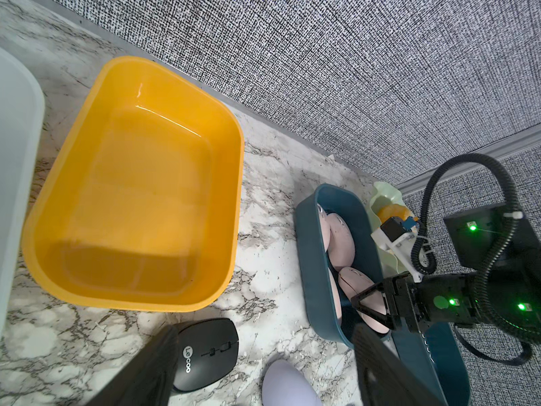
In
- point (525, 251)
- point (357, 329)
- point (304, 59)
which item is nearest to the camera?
point (357, 329)

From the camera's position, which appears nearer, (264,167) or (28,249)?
(28,249)

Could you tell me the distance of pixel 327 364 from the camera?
35.0 cm

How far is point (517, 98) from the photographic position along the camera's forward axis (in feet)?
1.662

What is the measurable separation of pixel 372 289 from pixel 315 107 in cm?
34.3

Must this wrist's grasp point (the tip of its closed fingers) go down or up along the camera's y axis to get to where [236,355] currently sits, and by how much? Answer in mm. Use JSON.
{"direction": "down", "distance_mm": 108}

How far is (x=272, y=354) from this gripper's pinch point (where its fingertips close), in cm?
24.2

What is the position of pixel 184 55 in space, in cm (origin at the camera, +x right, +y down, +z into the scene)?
(-14.0, -22.3, 36.4)

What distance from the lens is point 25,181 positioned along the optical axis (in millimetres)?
148

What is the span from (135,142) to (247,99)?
248mm

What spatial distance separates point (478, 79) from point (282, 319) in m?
0.559

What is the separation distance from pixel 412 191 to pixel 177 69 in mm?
765

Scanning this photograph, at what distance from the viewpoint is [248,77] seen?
0.412 metres

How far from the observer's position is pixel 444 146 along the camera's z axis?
638 mm

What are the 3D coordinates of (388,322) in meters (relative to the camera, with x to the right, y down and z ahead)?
(0.160, 0.153, 0.313)

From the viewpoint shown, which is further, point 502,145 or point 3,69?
point 502,145

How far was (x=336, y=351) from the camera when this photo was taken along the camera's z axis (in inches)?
14.62

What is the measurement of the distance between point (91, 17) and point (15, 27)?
0.322 feet

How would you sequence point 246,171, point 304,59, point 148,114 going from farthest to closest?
point 304,59 → point 246,171 → point 148,114

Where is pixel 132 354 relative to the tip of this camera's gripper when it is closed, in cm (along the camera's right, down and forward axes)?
(-12.6, 8.1, 11.0)

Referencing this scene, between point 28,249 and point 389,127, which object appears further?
point 389,127

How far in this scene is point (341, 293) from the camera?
39.1 centimetres

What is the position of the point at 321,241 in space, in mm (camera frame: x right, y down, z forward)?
(75, 54, 344)

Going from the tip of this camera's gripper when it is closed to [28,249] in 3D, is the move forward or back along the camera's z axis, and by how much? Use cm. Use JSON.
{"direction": "forward", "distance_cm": 4.5}

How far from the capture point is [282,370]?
0.280 metres

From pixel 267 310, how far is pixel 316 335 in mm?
101

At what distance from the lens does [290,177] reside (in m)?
0.445
